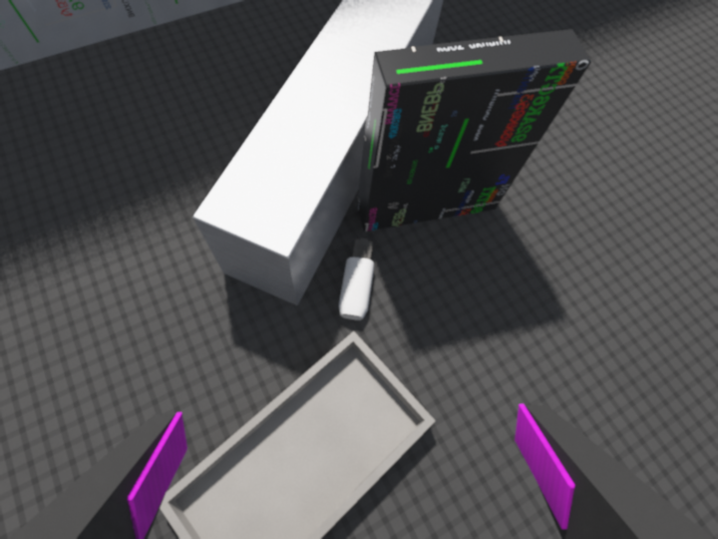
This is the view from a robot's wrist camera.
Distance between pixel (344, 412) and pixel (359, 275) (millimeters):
83
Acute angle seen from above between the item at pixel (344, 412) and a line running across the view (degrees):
42
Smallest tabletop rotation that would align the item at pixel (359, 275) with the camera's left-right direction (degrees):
82
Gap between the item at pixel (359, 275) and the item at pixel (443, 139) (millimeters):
11
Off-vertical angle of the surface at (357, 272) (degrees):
89
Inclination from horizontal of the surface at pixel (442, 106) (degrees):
90
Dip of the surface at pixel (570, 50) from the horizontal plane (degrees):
0
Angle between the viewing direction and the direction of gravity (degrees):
24
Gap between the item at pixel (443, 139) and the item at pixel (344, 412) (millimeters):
76
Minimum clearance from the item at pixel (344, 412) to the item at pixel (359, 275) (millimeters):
12
